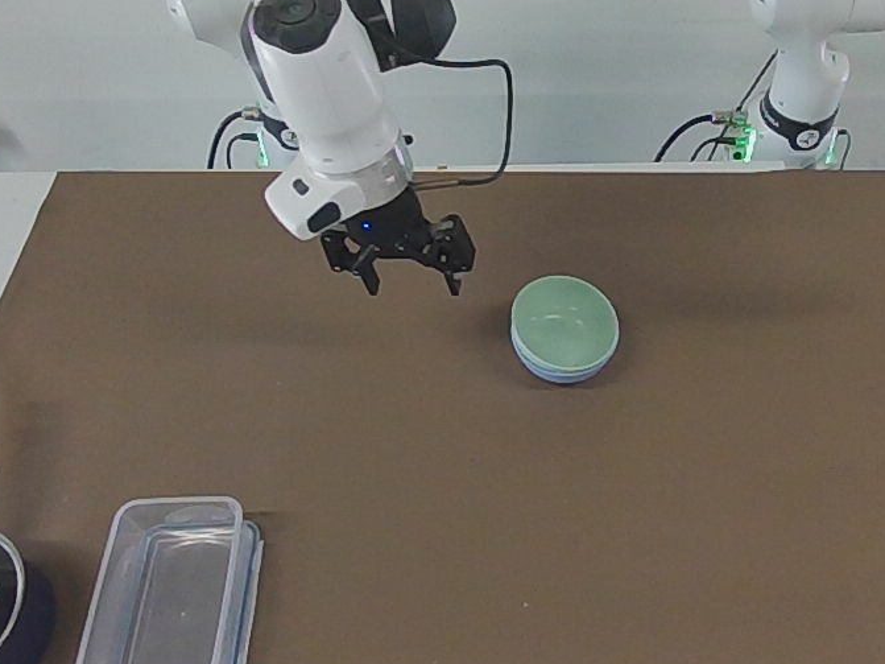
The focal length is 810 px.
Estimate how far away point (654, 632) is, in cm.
85.5
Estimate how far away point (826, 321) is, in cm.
109.1
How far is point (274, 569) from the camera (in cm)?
88.0
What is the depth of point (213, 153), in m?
1.452
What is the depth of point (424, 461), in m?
0.964
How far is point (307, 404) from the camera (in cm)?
100.2
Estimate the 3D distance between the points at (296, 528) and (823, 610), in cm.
58.6
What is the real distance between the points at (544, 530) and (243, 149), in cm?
88.9
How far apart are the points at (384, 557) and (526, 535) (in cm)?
15.9
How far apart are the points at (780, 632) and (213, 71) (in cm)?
164.9
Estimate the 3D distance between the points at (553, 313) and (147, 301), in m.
0.547
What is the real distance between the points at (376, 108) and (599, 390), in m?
0.491
